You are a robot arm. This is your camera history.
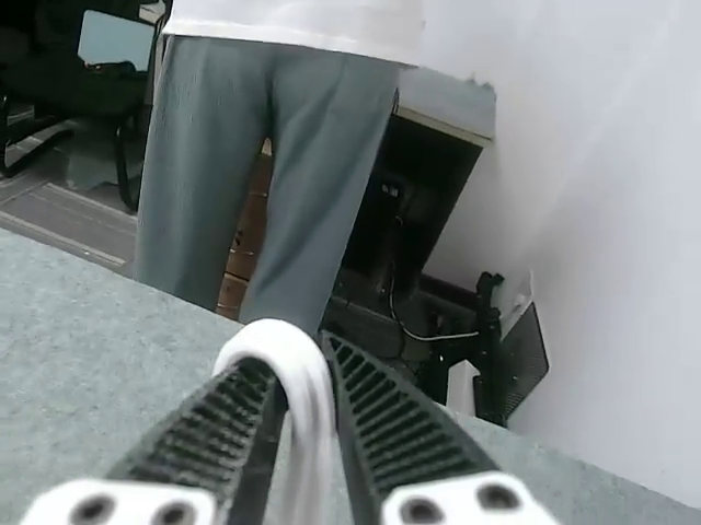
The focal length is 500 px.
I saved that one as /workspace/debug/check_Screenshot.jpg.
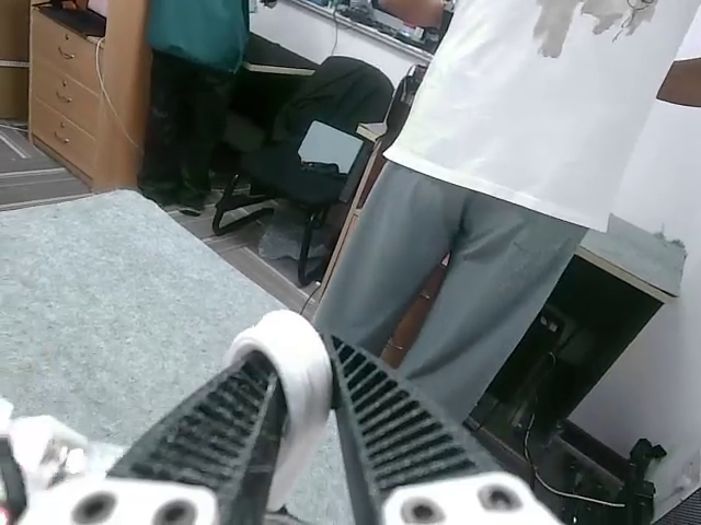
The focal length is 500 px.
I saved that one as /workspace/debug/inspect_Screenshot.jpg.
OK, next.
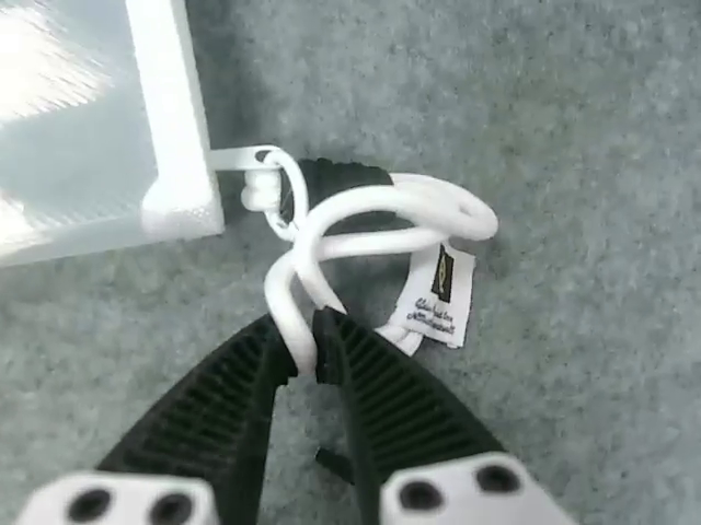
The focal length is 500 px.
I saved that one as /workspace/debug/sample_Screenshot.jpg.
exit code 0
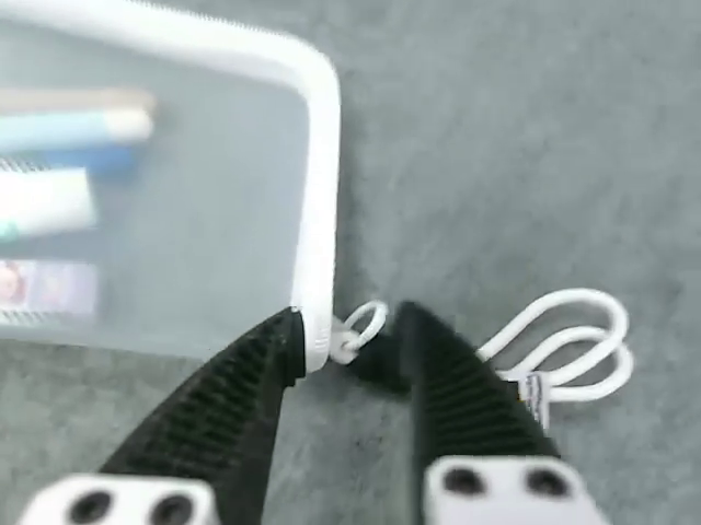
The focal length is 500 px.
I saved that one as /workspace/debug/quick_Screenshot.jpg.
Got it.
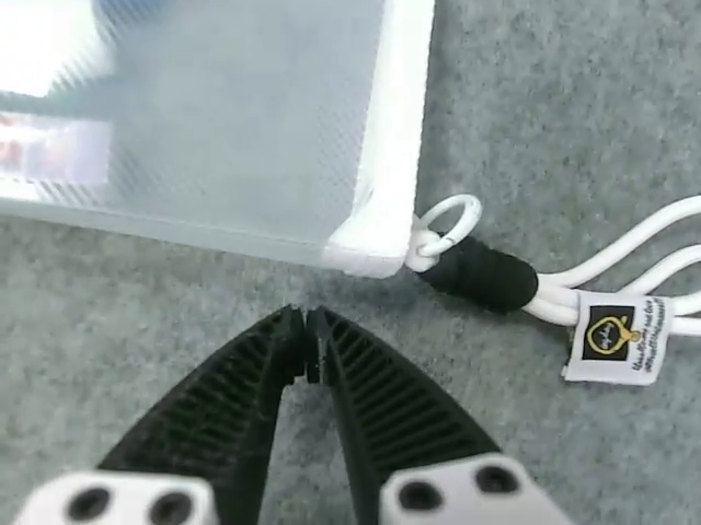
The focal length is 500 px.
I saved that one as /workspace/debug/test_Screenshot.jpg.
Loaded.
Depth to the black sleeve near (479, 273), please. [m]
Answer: 0.14 meters
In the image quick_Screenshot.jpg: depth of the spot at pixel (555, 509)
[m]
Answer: 0.07 meters
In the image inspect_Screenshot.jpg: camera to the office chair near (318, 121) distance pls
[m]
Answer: 1.90 meters
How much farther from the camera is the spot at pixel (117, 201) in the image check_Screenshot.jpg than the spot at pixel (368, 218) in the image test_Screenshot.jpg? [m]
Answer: 1.56 meters
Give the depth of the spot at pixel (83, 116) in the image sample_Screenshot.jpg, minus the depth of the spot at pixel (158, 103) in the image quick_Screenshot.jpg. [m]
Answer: -0.05 meters
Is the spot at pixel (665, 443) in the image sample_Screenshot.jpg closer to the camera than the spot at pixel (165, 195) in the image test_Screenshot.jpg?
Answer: no
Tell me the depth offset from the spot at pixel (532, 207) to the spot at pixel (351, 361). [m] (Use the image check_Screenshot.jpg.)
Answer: -1.45 meters
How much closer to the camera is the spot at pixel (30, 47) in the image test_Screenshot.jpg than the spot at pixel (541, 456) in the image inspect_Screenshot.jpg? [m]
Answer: 1.42 meters
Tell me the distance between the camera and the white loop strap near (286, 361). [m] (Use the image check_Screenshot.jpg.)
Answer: 0.12 meters
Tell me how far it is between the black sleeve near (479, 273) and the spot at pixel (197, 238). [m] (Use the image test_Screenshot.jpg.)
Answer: 0.08 meters
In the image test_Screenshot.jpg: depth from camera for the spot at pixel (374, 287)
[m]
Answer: 0.14 meters
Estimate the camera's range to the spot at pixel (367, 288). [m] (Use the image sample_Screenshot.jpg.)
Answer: 0.14 meters
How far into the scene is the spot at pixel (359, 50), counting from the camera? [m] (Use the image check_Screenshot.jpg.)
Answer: 0.74 meters
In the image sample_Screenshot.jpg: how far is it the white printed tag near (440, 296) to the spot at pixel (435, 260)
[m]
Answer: 0.01 meters
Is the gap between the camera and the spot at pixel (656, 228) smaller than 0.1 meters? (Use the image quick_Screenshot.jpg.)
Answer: no
